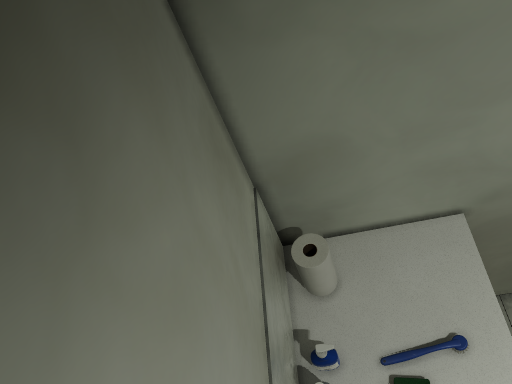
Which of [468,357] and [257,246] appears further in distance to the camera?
[468,357]

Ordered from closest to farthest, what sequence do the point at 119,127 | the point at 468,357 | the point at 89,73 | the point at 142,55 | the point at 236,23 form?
the point at 89,73, the point at 119,127, the point at 142,55, the point at 236,23, the point at 468,357

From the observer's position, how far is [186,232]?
0.67 metres

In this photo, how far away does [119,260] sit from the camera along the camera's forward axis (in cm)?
45.5

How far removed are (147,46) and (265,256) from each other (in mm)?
704

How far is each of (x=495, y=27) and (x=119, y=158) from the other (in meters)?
0.81

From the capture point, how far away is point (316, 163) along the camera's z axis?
123.8cm

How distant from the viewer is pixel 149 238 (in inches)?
21.08

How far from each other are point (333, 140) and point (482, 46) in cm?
39.0

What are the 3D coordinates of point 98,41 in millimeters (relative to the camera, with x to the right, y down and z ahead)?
(-177, -169, 508)

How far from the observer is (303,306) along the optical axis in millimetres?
1463

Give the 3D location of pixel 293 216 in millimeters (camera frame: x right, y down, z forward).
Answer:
(121, 79, 1459)

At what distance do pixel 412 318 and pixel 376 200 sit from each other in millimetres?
370

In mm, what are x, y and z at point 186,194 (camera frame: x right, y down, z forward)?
(-108, 4, 701)

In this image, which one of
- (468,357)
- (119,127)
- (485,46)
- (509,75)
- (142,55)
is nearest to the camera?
(119,127)

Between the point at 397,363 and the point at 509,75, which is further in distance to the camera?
the point at 397,363

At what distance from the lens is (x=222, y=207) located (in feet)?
2.97

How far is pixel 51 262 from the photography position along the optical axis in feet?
1.15

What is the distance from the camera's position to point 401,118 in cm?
111.3

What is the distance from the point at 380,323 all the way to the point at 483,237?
23.65 inches

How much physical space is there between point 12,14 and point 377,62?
76.5 cm

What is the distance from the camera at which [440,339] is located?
130.7 centimetres

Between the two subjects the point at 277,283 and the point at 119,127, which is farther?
the point at 277,283
